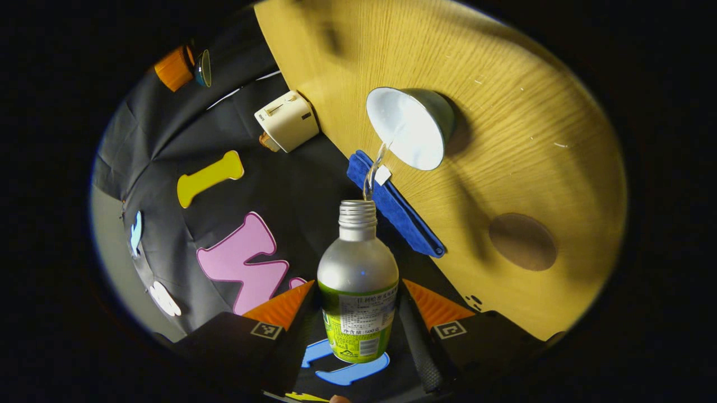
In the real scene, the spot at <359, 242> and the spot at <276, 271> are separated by 40.1 cm, point to point.
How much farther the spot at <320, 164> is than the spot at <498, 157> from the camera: 42.7 cm.
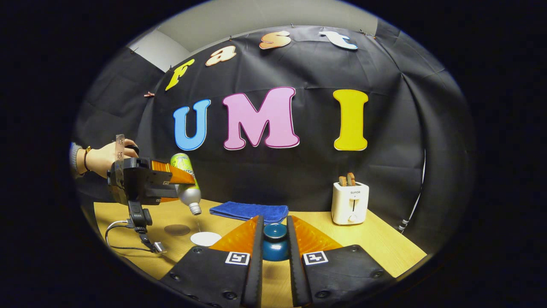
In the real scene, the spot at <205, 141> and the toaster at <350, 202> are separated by 76.7 cm, point to point.
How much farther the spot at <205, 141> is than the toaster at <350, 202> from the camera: 33.1 cm.
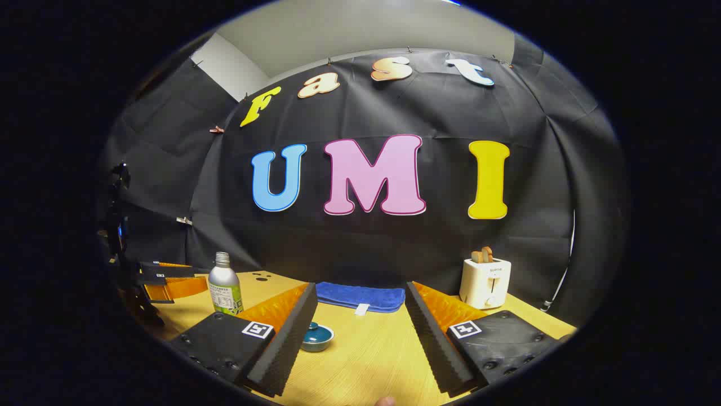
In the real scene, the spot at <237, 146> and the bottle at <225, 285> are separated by 116.5 cm, point to point.
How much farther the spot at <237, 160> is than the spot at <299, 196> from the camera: 19.4 cm.
